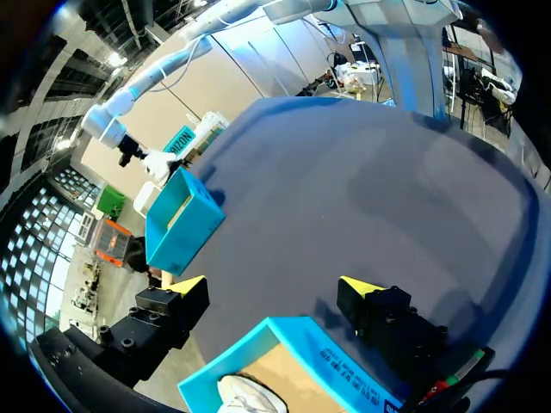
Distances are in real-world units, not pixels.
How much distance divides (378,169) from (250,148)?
1.767 ft

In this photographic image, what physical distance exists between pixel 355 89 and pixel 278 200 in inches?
87.60

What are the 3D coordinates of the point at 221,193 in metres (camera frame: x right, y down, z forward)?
(-0.203, -0.069, 0.688)

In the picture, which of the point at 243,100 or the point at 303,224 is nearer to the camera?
the point at 303,224

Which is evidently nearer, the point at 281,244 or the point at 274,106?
the point at 281,244

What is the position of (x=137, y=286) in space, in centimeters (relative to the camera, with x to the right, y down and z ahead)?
(-256.7, 143.2, 248.5)

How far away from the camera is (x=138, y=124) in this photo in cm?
165.4

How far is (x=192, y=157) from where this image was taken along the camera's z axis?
1.77m

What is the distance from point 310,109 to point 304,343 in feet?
2.52

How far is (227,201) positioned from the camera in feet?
2.08

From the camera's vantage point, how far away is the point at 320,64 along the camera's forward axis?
210.6cm

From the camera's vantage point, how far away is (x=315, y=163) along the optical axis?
0.50 m

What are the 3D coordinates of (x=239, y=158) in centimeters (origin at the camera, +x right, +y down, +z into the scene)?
(-14.6, -22.3, 74.9)

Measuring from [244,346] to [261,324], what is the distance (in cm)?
5.7

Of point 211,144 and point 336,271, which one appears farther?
point 211,144

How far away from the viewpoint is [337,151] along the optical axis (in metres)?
0.47

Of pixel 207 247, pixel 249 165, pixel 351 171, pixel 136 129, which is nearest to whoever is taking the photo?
pixel 351 171

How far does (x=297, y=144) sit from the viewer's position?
23.07 inches

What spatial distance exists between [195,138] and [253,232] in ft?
5.21

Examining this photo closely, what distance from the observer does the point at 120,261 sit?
2486 millimetres

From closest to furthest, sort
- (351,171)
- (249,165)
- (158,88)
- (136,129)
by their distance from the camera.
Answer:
1. (351,171)
2. (249,165)
3. (158,88)
4. (136,129)

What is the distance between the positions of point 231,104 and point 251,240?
2.14 m

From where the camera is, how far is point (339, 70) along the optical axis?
187.3 cm
